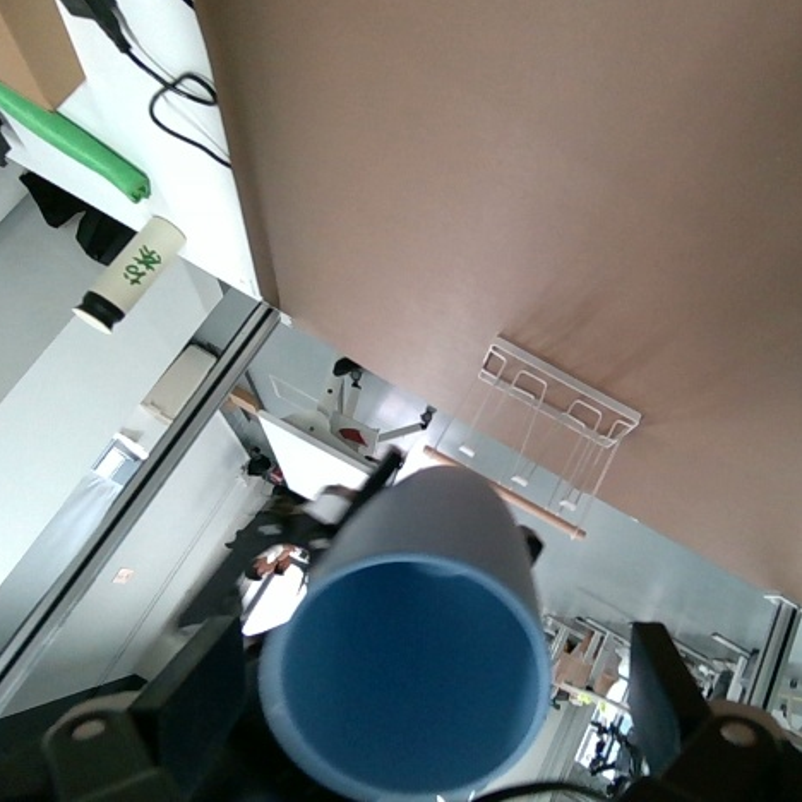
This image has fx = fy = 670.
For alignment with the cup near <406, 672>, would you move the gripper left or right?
left
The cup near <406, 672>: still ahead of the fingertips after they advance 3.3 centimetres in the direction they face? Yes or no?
yes
